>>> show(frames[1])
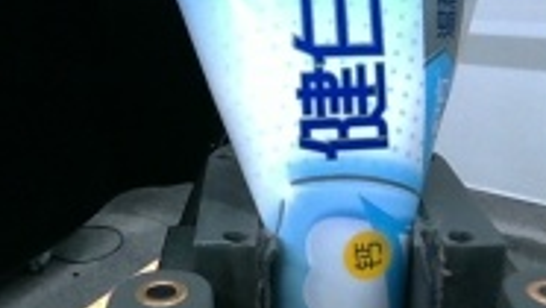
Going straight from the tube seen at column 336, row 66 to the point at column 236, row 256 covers 2.6 cm.
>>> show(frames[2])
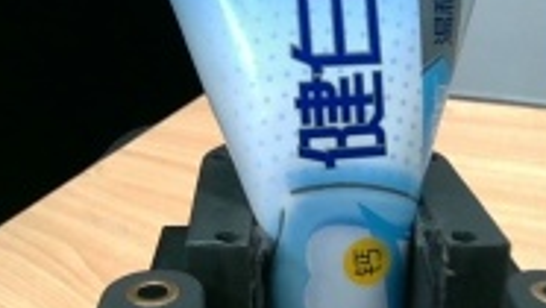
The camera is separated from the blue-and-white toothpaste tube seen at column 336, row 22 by 7.8 cm.
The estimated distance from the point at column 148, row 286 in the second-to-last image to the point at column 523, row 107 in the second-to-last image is 147.9 cm.
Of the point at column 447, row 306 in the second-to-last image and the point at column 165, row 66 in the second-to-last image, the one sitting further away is the point at column 165, row 66 in the second-to-last image.
